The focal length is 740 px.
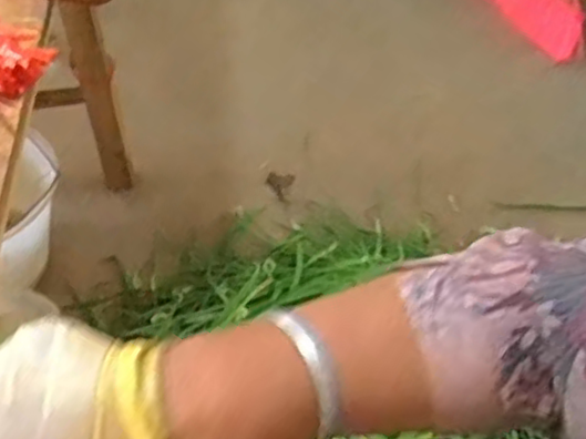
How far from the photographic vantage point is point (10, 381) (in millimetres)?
298

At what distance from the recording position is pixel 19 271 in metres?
1.065

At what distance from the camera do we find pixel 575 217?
1.381 meters

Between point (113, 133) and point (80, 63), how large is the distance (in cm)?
15.4

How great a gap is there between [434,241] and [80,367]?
992 millimetres

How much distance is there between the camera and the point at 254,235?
1331 millimetres

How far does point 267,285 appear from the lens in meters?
1.084

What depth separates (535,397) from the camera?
34.7cm

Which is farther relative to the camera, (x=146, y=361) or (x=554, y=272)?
(x=554, y=272)

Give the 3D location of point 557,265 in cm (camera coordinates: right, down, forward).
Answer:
(11.5, 1.9, 35.0)

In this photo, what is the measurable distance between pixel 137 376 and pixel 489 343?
15.1cm

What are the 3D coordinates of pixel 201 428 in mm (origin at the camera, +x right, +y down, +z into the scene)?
(-37, 82, 304)

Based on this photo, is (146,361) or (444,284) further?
(444,284)

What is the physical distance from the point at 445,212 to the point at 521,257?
37.75 inches

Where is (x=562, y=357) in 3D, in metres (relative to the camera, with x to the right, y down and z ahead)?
(0.110, 0.056, 0.334)

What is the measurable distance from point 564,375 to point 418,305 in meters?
0.064

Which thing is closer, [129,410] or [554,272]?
[129,410]

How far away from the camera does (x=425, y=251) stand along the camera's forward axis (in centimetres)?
125.1

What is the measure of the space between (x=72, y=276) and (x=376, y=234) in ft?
1.657

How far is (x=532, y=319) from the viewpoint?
34.0cm

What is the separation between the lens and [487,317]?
341 mm
